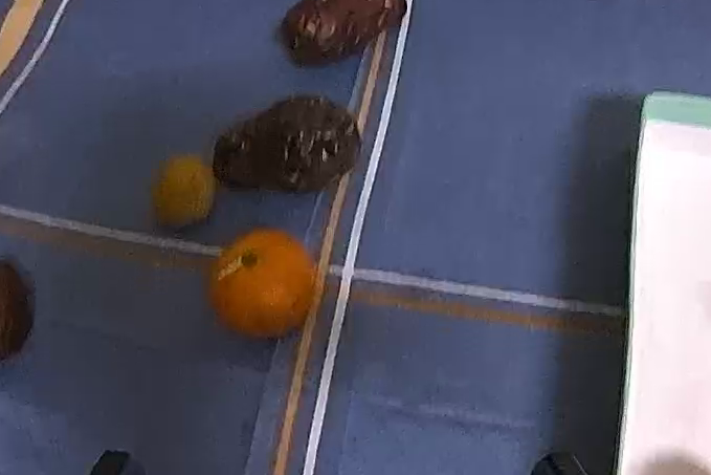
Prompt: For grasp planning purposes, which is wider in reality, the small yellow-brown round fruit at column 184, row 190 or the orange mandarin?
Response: The orange mandarin

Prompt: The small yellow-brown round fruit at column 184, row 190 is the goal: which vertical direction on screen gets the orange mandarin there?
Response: Up

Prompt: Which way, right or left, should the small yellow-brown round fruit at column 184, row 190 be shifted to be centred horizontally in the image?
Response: Right

